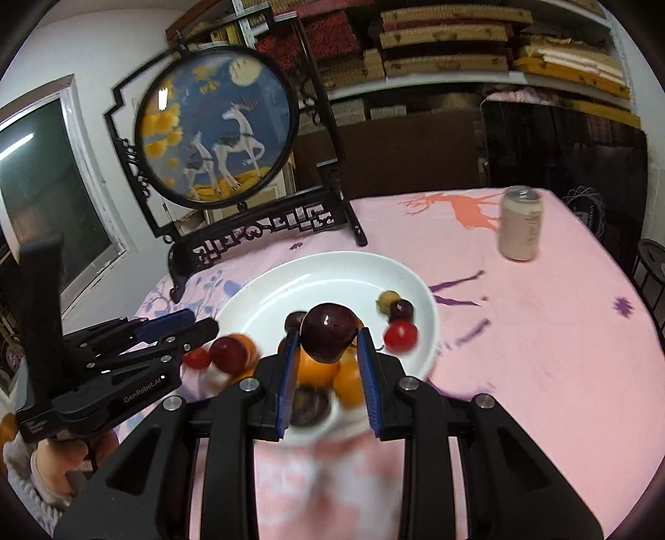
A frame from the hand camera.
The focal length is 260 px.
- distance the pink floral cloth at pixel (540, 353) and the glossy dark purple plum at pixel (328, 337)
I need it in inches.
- The glossy dark purple plum at pixel (328, 337) lies at a distance from the pink floral cloth at pixel (540, 353) of about 8.5 inches.
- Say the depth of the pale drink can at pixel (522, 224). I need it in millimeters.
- Looking through the camera, the pale drink can at pixel (522, 224) is about 249 millimeters away.
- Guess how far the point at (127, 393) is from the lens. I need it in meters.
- The distance from the camera to the point at (127, 393) is 0.085 meters.
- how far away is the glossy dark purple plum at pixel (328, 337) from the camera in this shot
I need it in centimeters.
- Seen from the camera, the glossy dark purple plum at pixel (328, 337) lies at a depth of 11.6 centimeters.
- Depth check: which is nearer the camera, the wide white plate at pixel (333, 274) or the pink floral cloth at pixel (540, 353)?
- In the comparison between the wide white plate at pixel (333, 274) and the pink floral cloth at pixel (540, 353), the closer to the camera is the pink floral cloth.
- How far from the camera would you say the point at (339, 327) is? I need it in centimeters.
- The distance between the lens and the point at (339, 327) is 11.7 centimeters.
